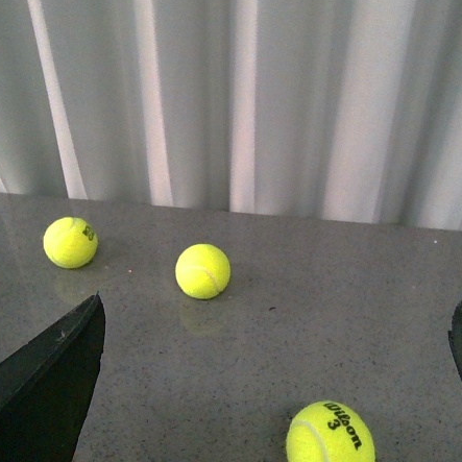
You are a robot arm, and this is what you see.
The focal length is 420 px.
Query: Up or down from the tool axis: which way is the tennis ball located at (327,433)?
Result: Move down.
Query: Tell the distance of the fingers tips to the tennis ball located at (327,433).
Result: It's 0.250 m.
